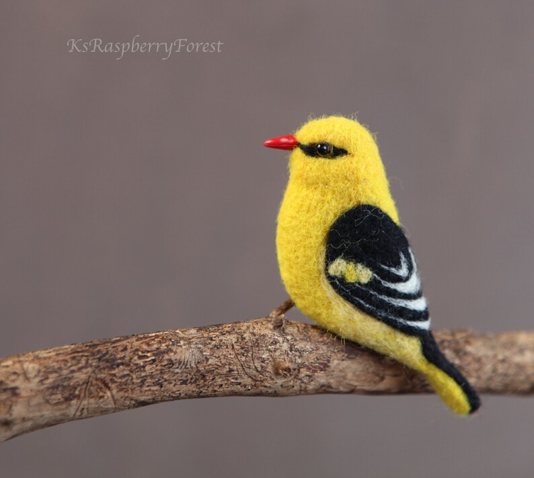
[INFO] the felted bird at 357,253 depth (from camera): 196 millimetres
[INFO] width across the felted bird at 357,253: 30 millimetres
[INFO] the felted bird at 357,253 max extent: 75 millimetres
